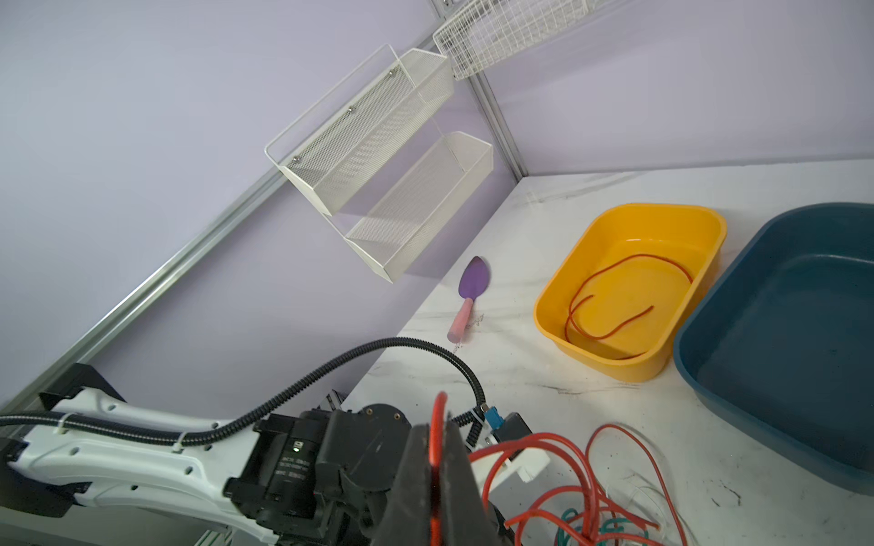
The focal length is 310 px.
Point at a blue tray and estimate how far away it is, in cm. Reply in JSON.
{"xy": [775, 340], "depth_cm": 32.0}
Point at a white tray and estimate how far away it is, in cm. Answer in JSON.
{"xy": [341, 141], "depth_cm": 59.3}
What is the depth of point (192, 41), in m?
0.478
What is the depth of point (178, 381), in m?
0.546
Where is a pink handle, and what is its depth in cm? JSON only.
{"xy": [459, 323], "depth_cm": 56.8}
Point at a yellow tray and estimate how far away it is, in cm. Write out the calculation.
Location: (678, 232)
Endpoints: (576, 245), (690, 312)
Size in pixels = √((690 − 576)² + (312 − 245)²) = 132 px
Actual size ≈ 17.5 cm
Distance = focal length × actual size ÷ size in pixels = 310 × 17.5 ÷ 132 = 41.1 cm
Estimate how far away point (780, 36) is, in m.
0.383
